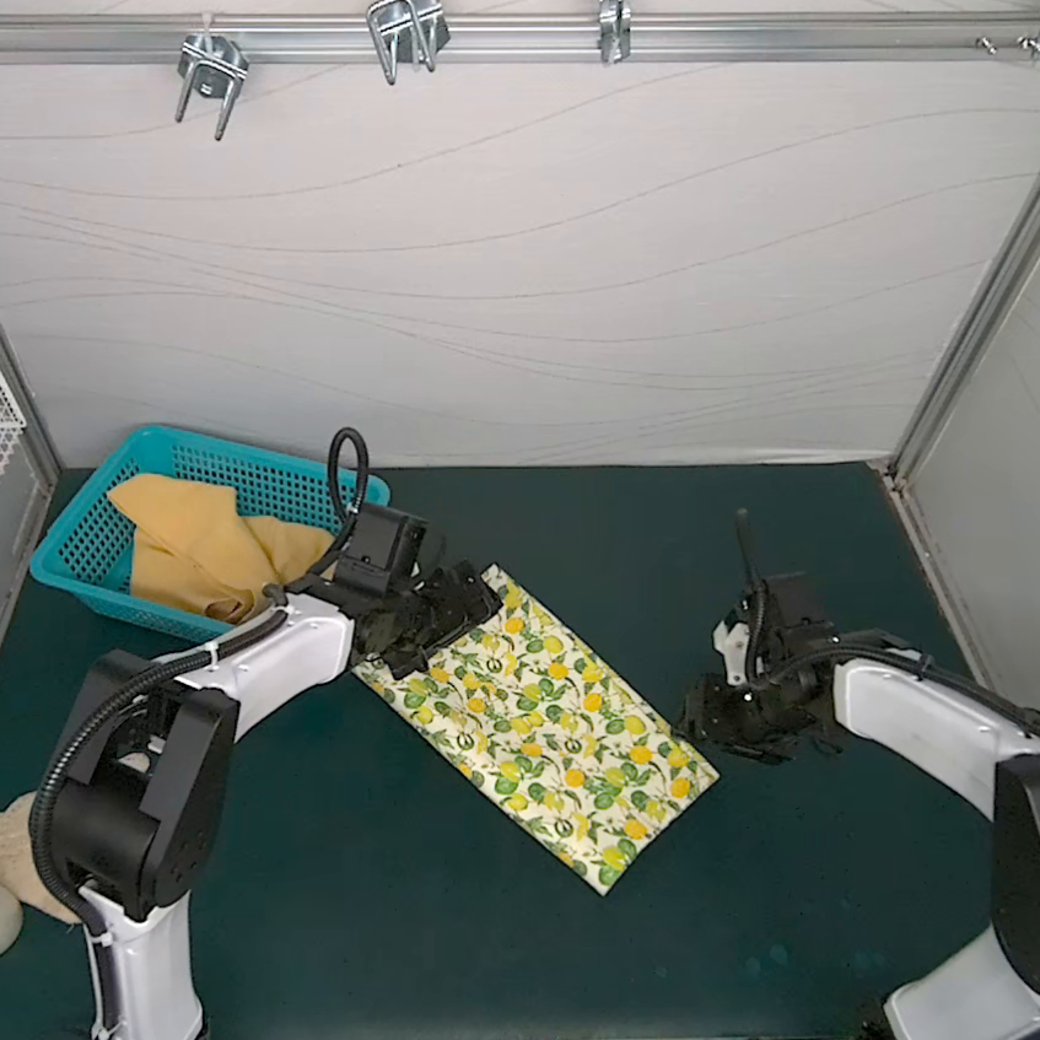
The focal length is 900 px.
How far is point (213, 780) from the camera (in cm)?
50.9
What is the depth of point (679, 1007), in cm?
81.1
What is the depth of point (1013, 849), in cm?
49.1
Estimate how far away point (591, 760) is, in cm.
95.4
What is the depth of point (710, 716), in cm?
84.3
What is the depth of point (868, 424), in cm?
123.6
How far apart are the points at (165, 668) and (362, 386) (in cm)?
68.6
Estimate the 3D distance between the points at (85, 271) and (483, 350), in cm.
47.5
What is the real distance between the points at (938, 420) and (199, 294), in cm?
96.1
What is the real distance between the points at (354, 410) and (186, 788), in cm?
73.1
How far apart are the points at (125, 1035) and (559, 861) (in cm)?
43.1
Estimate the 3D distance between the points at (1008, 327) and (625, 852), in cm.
77.7
